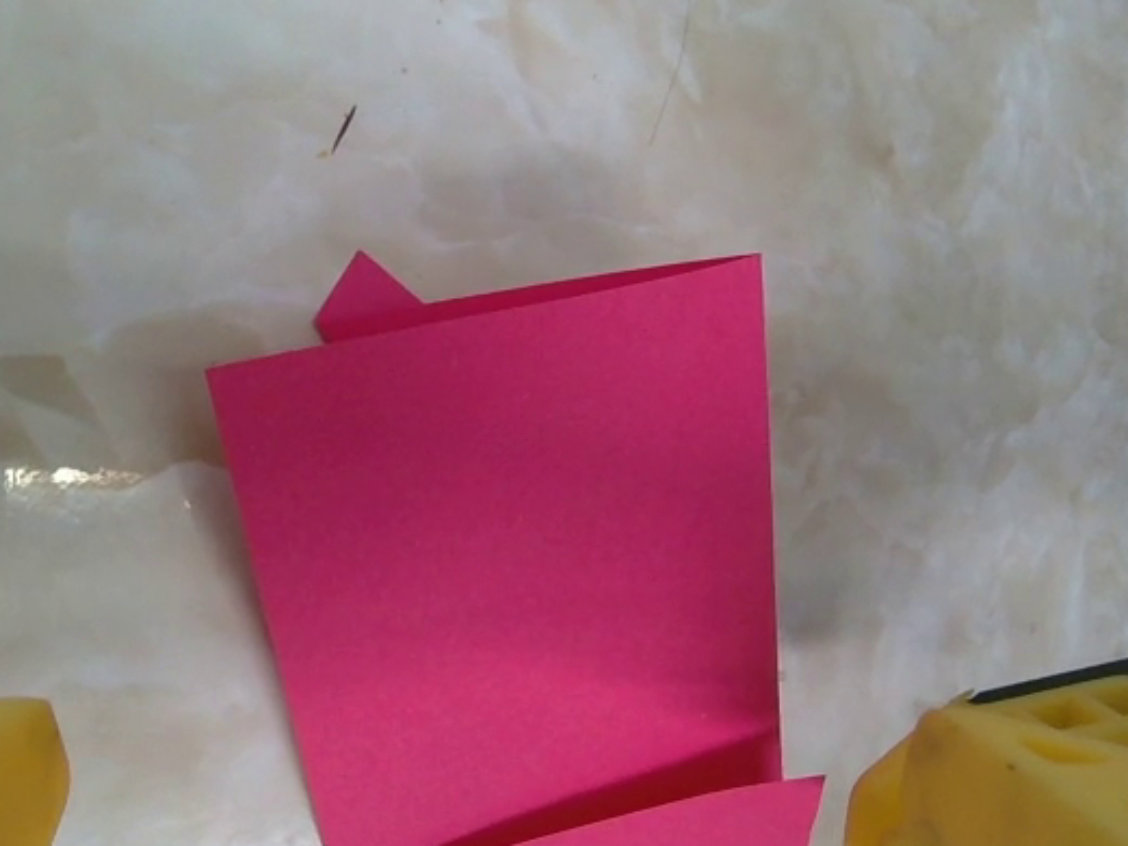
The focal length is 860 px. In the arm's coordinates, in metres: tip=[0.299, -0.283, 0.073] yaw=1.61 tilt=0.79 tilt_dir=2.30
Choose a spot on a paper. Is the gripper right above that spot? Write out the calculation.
Paper: at (505, 494)
Where the gripper would land: (281, 654)
Gap right in the picture ≈ 0.035 m
Gap up in the picture ≈ 0.026 m
Picture right, in the arm's axes = (cos(yaw), sin(yaw)) = (cos(1.61), sin(1.61)) = (-0.039, 0.999)
Picture up, in the arm's axes = (-sin(yaw), cos(yaw)) = (-0.999, -0.039)
Move = gap right × picture right + gap up × picture up = 0.035 × (-0.039, 0.999) + 0.026 × (-0.999, -0.039) = (-0.027, 0.034) m
New position = tip + move = (0.299, -0.283) + (-0.027, 0.034) = (0.272, -0.249) m
Length of the move = √((-0.027)² + 0.034²) = 0.043 m
Lined up (within 0.02 m)? 0.043 ≥ 0.02, so no
